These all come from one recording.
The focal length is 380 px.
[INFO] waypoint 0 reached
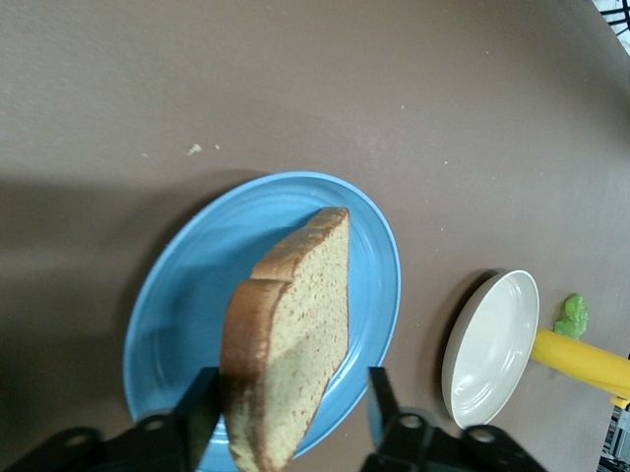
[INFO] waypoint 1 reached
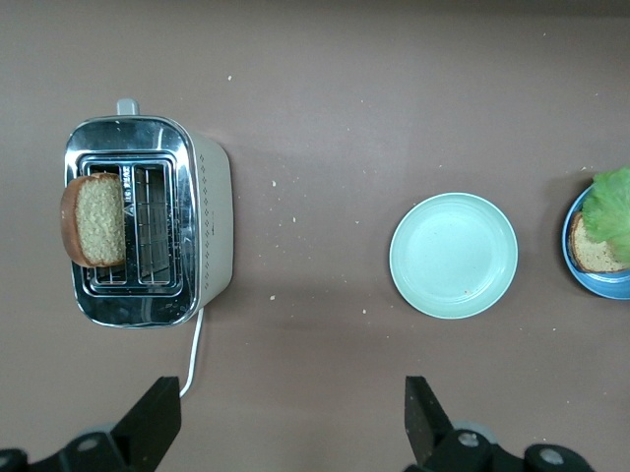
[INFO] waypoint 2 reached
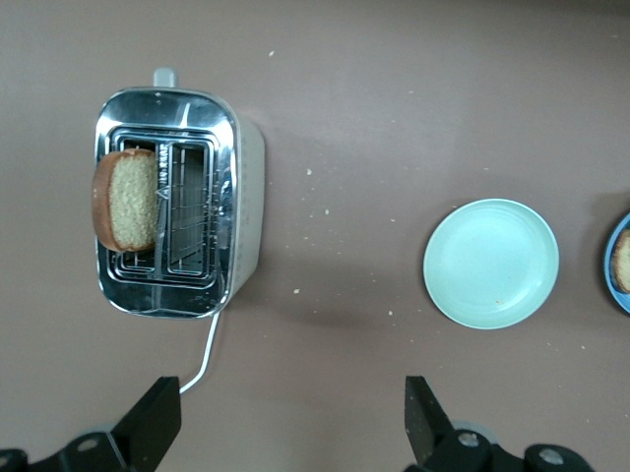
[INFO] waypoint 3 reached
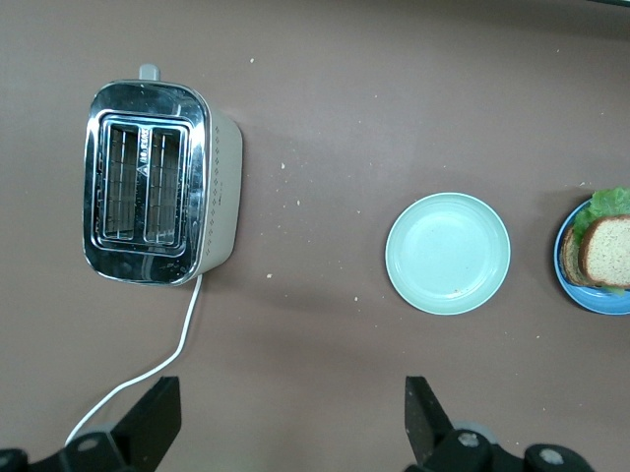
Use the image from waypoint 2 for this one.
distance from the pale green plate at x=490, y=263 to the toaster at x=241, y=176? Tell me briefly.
Roughly 0.393 metres.
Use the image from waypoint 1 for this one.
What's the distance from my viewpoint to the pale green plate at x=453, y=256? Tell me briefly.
0.599 metres, roughly.
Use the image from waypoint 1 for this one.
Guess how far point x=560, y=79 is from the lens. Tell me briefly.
About 0.574 metres.
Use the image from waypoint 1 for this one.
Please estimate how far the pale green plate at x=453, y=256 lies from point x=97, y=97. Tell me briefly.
roughly 0.613 metres
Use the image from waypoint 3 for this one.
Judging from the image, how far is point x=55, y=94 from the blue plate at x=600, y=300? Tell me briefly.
It's about 0.958 metres.
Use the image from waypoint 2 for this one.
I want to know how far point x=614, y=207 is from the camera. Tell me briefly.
I'd estimate 0.563 metres.
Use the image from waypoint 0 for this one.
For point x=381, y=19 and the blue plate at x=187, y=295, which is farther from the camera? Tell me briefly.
Point x=381, y=19 sits farther back.
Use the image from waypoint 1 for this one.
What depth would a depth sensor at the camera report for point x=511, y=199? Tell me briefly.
Its depth is about 0.596 metres.
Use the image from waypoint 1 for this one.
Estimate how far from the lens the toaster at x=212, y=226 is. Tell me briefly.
Estimated at 0.487 metres.
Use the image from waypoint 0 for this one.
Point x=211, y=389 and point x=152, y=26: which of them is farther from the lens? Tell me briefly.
Point x=152, y=26 is deeper.
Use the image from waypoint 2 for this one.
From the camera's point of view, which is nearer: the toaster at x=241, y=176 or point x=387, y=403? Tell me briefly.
Should be the toaster at x=241, y=176.
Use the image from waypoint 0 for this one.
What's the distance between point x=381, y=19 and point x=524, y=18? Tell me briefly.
Looks like 0.208 metres.
